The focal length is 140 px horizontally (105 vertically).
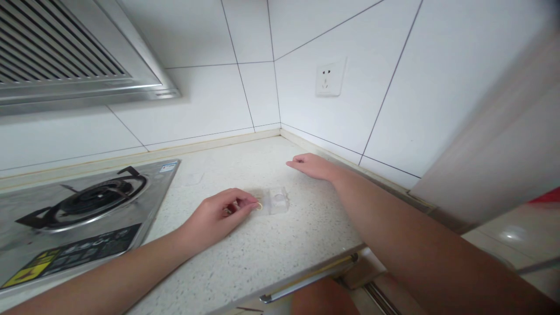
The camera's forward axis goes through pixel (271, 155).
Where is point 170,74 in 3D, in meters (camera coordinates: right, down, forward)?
(-0.310, -0.331, 0.421)

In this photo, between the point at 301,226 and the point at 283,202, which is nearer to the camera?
the point at 301,226

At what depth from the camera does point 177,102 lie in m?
0.49

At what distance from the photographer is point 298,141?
0.54 meters

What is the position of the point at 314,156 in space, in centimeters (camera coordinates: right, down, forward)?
(10.3, 0.4, 32.3)

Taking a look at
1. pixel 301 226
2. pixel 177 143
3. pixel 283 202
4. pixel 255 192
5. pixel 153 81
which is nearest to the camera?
pixel 301 226

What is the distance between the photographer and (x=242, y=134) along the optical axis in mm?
643

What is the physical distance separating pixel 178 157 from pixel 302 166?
0.52 meters

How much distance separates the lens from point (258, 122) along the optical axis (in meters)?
0.63

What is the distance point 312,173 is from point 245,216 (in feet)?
0.59

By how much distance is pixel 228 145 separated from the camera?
643mm

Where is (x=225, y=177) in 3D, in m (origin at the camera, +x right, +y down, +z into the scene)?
(-0.132, 0.085, 0.398)

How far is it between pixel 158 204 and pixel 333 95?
527 millimetres

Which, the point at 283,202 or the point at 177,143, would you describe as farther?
the point at 177,143

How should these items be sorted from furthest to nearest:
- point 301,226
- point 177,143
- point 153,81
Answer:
point 177,143, point 153,81, point 301,226

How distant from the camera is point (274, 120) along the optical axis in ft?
2.12

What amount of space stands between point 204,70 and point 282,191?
0.56 m

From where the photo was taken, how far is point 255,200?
0.24 metres

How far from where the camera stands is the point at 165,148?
577mm

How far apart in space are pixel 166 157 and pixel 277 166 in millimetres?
480

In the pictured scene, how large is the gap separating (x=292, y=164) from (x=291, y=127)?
0.31 meters

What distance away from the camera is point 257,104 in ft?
1.90
